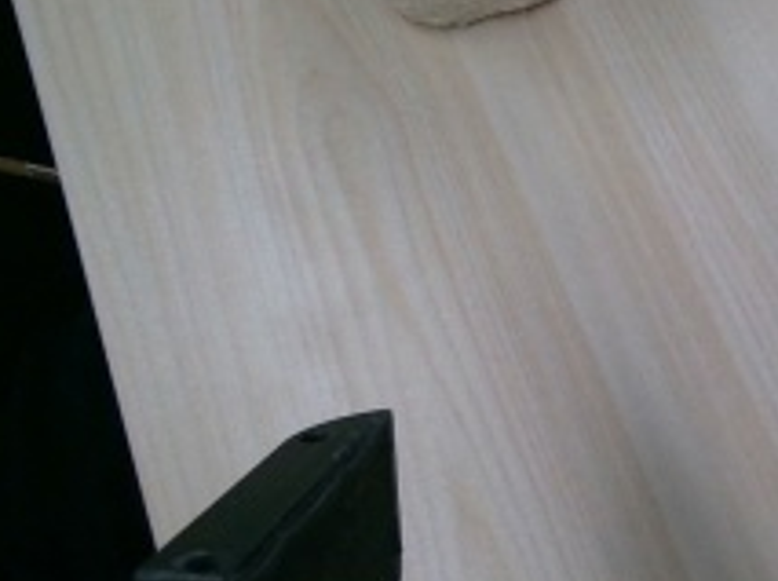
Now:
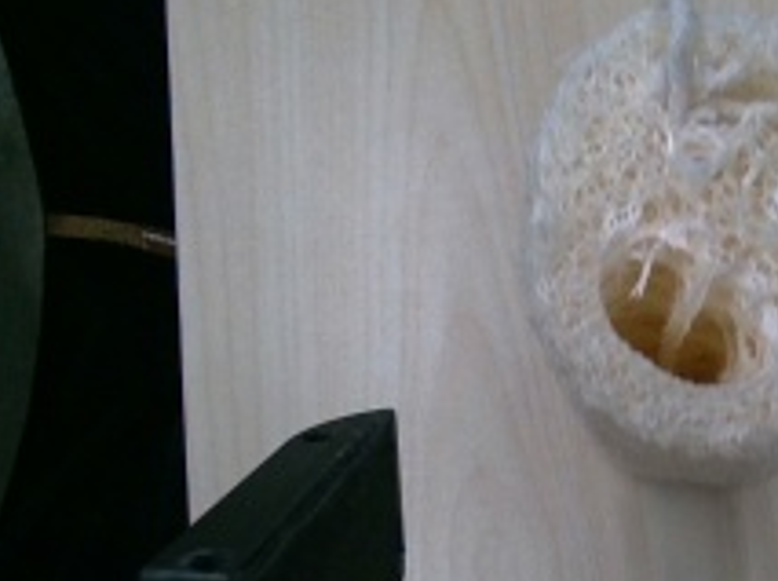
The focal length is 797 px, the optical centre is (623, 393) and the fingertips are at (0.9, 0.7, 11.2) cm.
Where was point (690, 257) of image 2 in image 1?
out of view
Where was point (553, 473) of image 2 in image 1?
[377, 53]
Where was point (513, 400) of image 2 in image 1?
[330, 14]
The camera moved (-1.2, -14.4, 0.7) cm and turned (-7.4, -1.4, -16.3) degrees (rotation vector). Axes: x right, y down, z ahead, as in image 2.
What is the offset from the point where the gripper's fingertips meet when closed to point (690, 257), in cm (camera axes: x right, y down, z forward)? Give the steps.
Same point in image 1: out of view, so can't triangulate
Estimated depth ≈ 10.7 cm
Right of the camera = (x - centre x) * depth / focal length = (690 - 623) * 10.7 / 797 = 0.9 cm
Down from the camera = (y - centre y) * depth / focal length = (257 - 393) * 10.7 / 797 = -1.8 cm
Offset = (right, down, depth) - fingertips = (0.9, -1.8, 10.7) - (0.9, 0.7, 11.2) = (0.0, -2.5, -0.5) cm
Is that point where the fingertips would close? no
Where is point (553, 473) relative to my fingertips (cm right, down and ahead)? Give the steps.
Same point in image 1: (377, 53)
Lens distortion: small
With the camera's turn undone = (377, 53) rotated by (7.4, 1.4, 16.3) degrees = (508, -131)
Disparity in y = -131 - 473 = -604 px
Pixels from centre = -131 - 393 = -524 px
Depth = (focal length * move down - pixels from centre * move ahead) / disparity = (797 * (-14.4) - (-524) * 0.7) / (-604) = (-11476.8 - (-366.8)) / (-604) = -11110 / (-604) = 18.4 cm
Right of the camera = (x - centre x) * depth / focal length = (553 - 623) * 18.4 / 797 = -1.6 cm
Down from the camera = (y - centre y) * depth / focal length = (473 - 393) * 18.4 / 797 = 1.8 cm
Offset = (right, down, depth) - fingertips = (-1.6, 1.8, 18.4) - (0.9, 0.7, 11.2) = (-2.5, 1.1, 7.2) cm
Is that point where the fingertips would close? no
